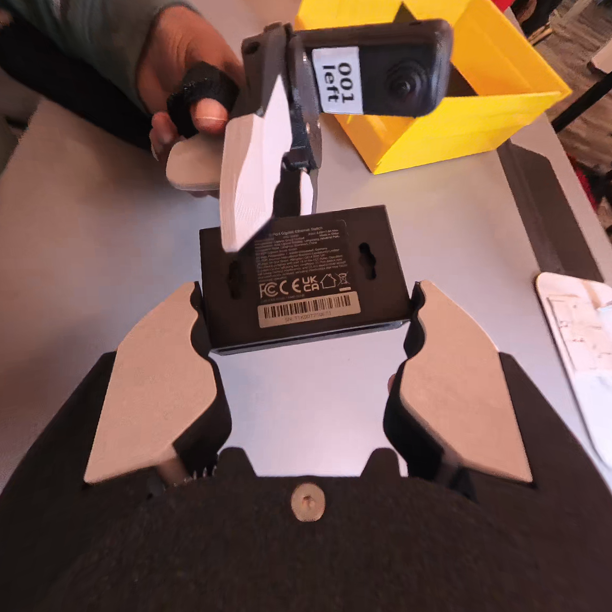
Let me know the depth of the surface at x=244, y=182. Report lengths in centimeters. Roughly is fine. 11cm, roughly.
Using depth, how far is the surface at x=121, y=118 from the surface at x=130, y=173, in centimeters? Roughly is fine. I get 5cm.
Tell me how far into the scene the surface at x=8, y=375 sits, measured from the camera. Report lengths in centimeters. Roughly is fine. Maybe 17cm.
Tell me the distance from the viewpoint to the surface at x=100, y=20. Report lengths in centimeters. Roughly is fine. 18cm or so.
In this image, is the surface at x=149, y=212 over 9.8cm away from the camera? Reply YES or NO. YES.
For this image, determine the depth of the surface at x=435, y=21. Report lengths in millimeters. I'd say 148mm.
